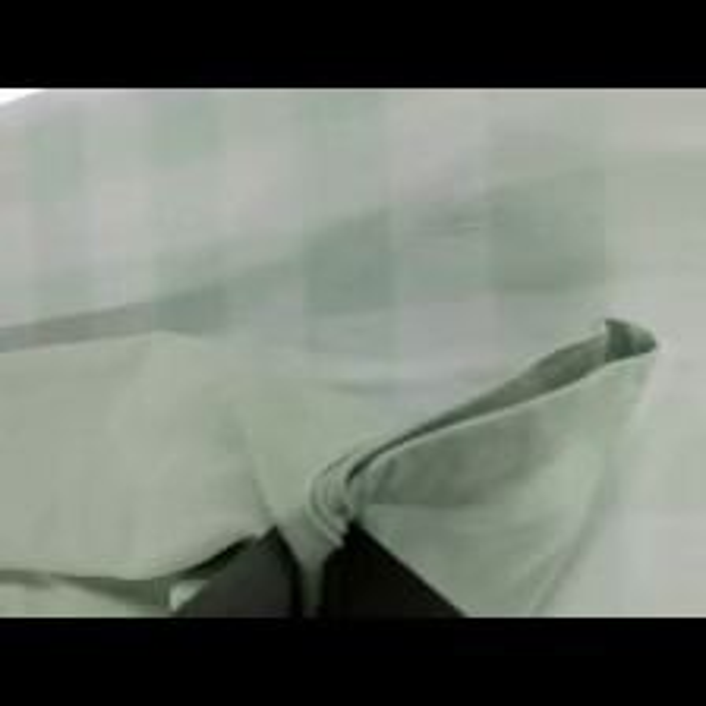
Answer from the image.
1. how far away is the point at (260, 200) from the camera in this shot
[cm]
Roughly 31.5 cm
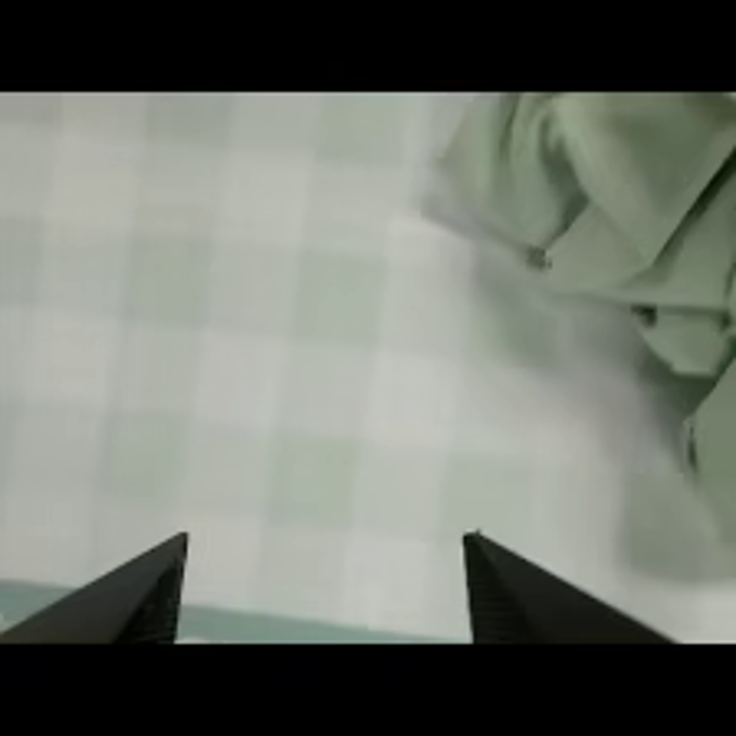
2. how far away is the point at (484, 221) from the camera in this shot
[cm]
Roughly 34.3 cm
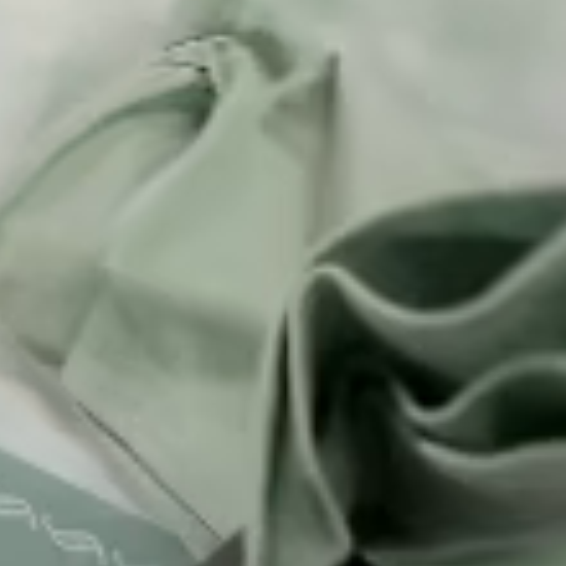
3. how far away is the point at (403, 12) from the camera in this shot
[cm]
Roughly 42.7 cm
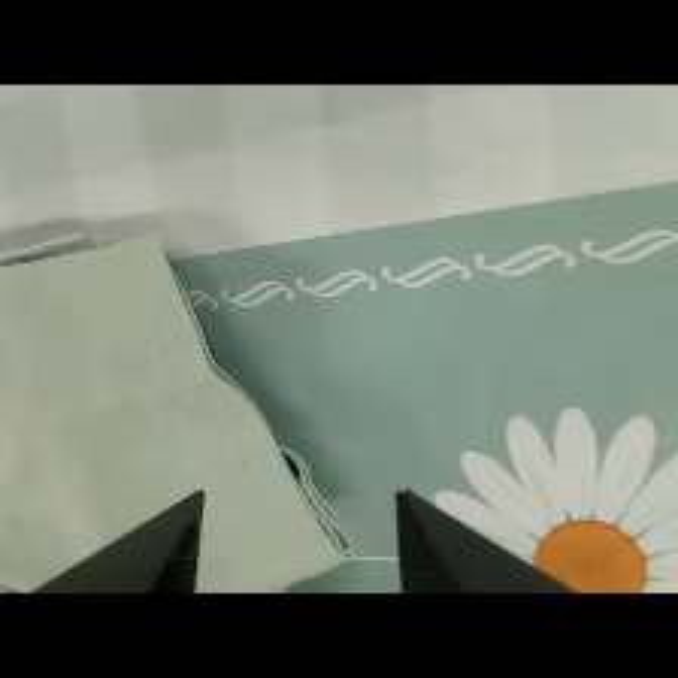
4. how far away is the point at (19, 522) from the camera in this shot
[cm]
Roughly 34.0 cm
